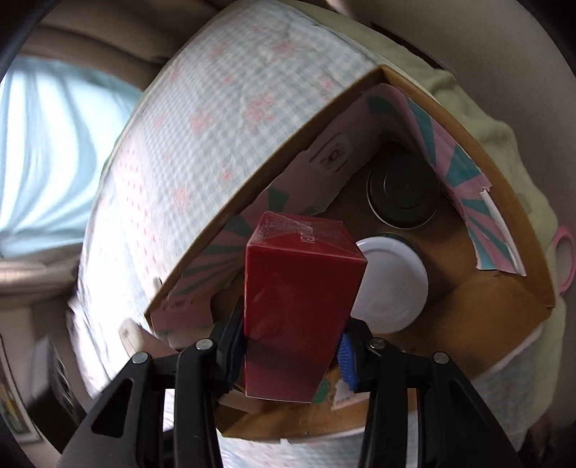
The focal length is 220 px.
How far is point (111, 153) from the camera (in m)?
0.468
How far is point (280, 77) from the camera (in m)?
0.221
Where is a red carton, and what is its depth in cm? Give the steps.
Position in the image: (299, 288)
Edge pixels: (244, 302), (349, 315)
Apparent size = √((349 − 244)² + (315 − 302)²) = 106 px
Actual size ≈ 4.3 cm
Distance = focal length × actual size / apparent size = 220 × 4.3 / 106 = 8.9 cm
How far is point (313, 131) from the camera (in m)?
0.116
